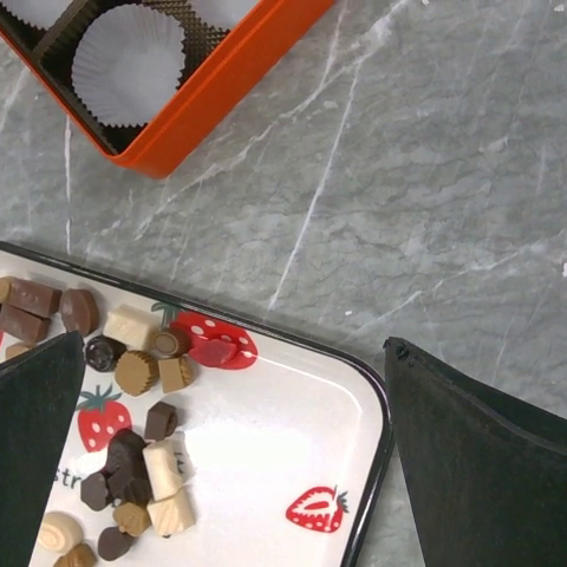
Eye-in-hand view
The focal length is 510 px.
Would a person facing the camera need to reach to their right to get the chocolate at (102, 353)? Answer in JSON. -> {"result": "yes"}
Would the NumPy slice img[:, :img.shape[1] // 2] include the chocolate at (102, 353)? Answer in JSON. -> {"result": "yes"}
